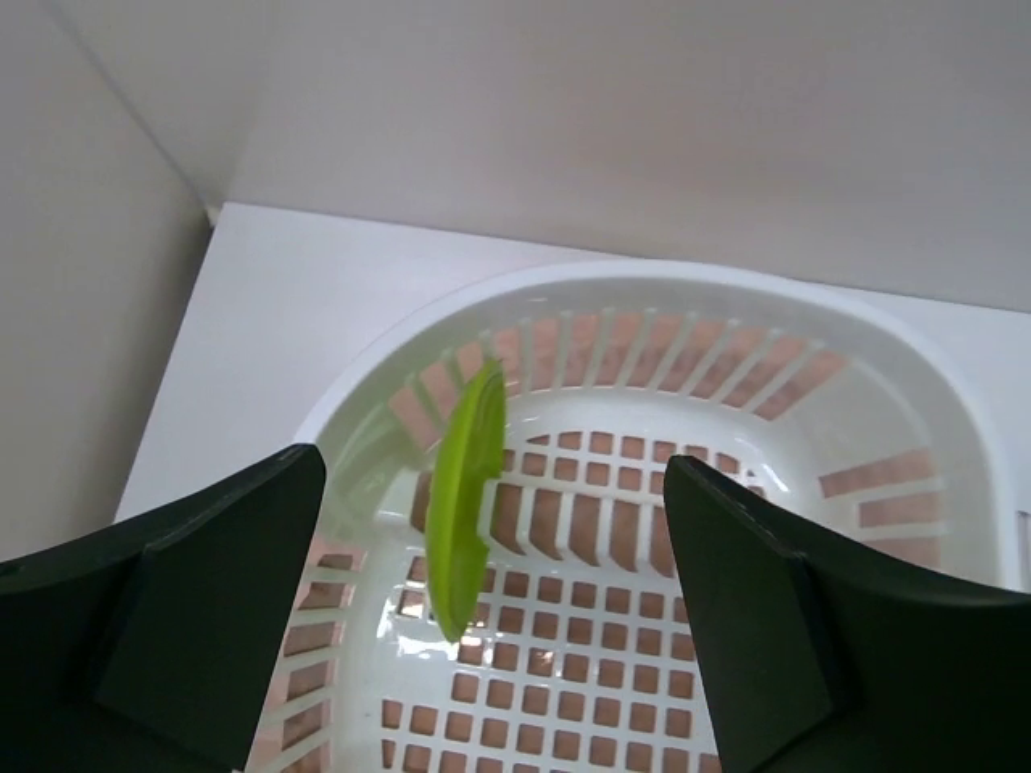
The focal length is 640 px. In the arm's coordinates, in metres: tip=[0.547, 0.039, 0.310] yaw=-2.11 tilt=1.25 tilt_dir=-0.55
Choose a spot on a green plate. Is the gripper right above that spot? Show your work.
Green plate: pixel (471, 451)
Spot straight below the gripper: (497, 570)
Error right in the picture: about -0.012 m
Error up in the picture: about 0.043 m
Picture right, in the arm's axes = (cos(yaw), sin(yaw)) = (cos(-2.11), sin(-2.11)) = (-0.513, -0.858)
Picture up, in the arm's axes = (-sin(yaw), cos(yaw)) = (0.858, -0.513)
Move = error right * picture right + error up * picture up = -0.012 * (-0.513, -0.858) + 0.043 * (0.858, -0.513) = (0.043, -0.012) m
Goal = tip + move = (0.547, 0.039) + (0.043, -0.012) = (0.590, 0.027) m
Distance to move = sqrt(0.043^2 + (-0.012)^2) = 0.045 m
Lined up (within 0.02 m)? 0.045 >= 0.02, so no
